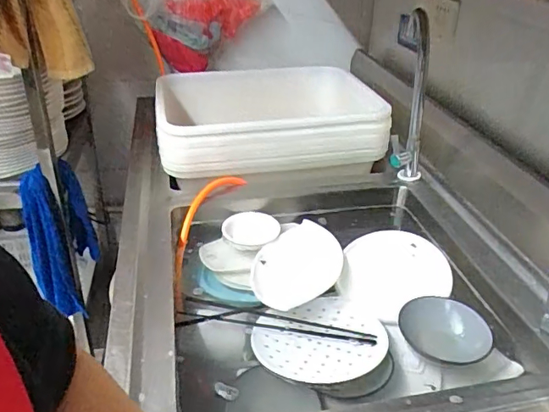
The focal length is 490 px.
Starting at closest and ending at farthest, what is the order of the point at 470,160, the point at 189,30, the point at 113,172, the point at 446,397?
the point at 446,397 < the point at 470,160 < the point at 189,30 < the point at 113,172

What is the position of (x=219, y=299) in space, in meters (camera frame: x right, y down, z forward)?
(-0.095, 0.160, 0.839)

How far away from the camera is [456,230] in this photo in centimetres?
94.5

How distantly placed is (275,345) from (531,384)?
13.50 inches

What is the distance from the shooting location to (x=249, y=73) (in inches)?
53.03

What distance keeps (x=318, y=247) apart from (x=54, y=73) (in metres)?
0.64

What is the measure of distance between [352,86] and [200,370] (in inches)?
32.15

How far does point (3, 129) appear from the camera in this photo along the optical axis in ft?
3.27

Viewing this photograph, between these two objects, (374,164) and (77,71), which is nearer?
(77,71)

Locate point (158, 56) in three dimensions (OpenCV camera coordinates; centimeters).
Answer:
(-34.0, -43.6, 143.7)

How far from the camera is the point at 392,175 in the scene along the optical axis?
109.7 cm

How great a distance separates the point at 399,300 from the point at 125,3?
111.5 centimetres

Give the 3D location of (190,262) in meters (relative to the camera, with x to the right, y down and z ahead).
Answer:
(-0.159, 0.106, 0.928)

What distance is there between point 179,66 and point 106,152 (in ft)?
1.43

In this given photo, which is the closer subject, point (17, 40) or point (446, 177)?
point (17, 40)

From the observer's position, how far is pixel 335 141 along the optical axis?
3.571ft

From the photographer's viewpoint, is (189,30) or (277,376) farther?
(189,30)

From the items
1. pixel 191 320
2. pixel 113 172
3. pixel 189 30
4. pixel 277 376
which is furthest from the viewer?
pixel 113 172

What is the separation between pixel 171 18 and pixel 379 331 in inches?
41.12

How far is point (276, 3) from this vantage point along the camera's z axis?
150.8cm

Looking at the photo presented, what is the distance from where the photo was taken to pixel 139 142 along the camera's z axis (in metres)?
1.30

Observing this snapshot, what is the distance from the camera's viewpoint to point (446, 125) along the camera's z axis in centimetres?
102.8

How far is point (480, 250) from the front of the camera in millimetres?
886
